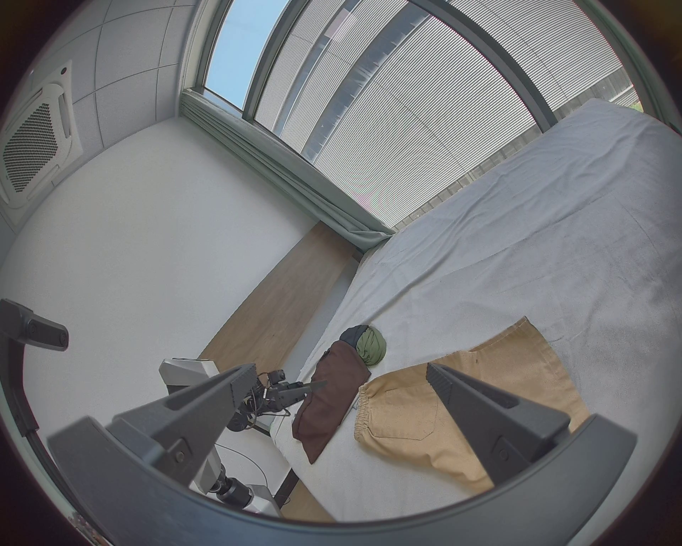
| which farther the surface at x=337, y=132 or the surface at x=485, y=224 | the surface at x=337, y=132 |
| the surface at x=362, y=288 camera depth | 42.7 inches |
| the surface at x=467, y=211 distance to camera | 27.9 inches |
| the surface at x=263, y=226 camera depth | 50.3 inches |
| the surface at x=388, y=222 z distance from camera | 53.9 inches |
